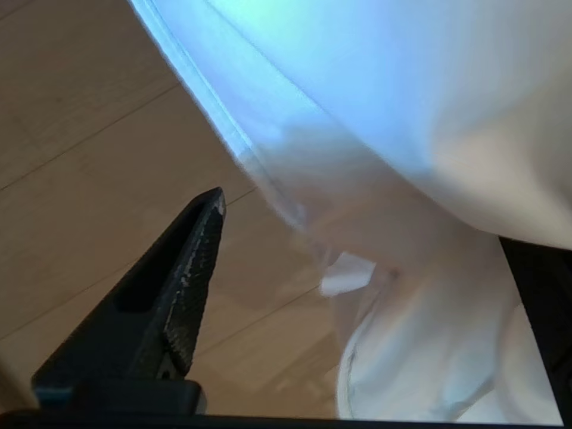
Question: Camera-to-spot at pixel (x=44, y=37) range? Use centimeters. No need to be exact. Write numbers in words.
Answer: Sixty-four centimetres.

Question: Taking 100 centimetres as the threshold, is the spot at pixel (x=215, y=158) beyond it from the camera?
Answer: No.

Question: need distance the spot at pixel (x=44, y=37) to the spot at pixel (x=109, y=69)
Use centimeters. No need to be exact. Write numbers in words.
Answer: Ten centimetres.

Question: How far away from the viewer does the spot at pixel (x=64, y=219) sit? Use centimeters. No need to be exact. Write numbers in words.
Answer: Sixty-seven centimetres.

Question: The spot at pixel (x=158, y=106) is how far from the camera? Use centimeters. No need to be exact. Write numbers in words.
Answer: Sixty-six centimetres.

Question: Determine the distance from the spot at pixel (x=184, y=100) to the spot at pixel (x=215, y=158). Use centimeters. No need to be exact. Write numbers in words.
Answer: Eleven centimetres.

Question: Please report the distance between the lens and the spot at pixel (x=184, y=100). Use centimeters. No need to be exact. Write numbers in words.
Answer: Sixty-six centimetres.

Question: How far away does the spot at pixel (x=35, y=360) sit from the point where this was shot? Use centimeters. No need to be exact. Write numbers in words.
Answer: Seventy centimetres.

